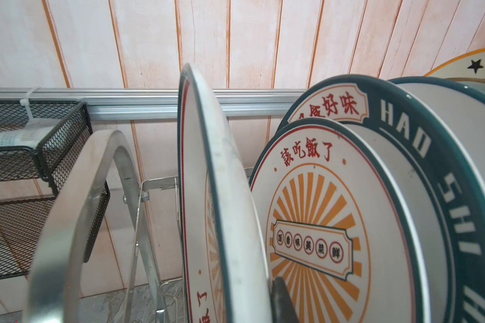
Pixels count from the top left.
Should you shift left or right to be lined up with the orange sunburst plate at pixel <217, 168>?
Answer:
Left.
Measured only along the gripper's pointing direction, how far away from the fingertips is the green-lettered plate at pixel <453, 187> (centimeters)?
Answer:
1.5 centimeters.
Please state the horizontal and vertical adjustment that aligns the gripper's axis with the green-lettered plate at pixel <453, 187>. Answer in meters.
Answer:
0.072 meters to the right; 0.038 meters up.
